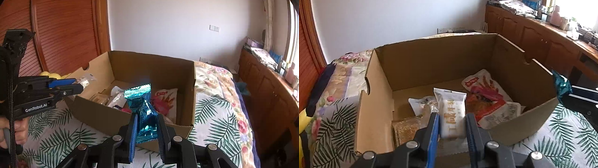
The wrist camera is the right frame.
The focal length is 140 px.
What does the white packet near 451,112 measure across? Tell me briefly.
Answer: Close to 0.023m.
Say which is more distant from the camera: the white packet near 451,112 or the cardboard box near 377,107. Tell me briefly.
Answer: That would be the cardboard box.
